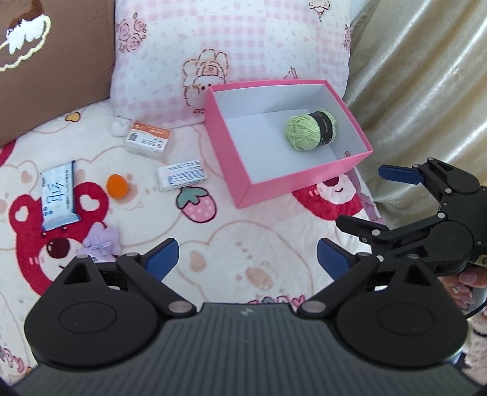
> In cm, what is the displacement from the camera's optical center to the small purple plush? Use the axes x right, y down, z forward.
-22.2, 8.2, 29.5
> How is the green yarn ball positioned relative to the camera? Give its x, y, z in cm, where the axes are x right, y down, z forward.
12.1, -10.9, 44.6
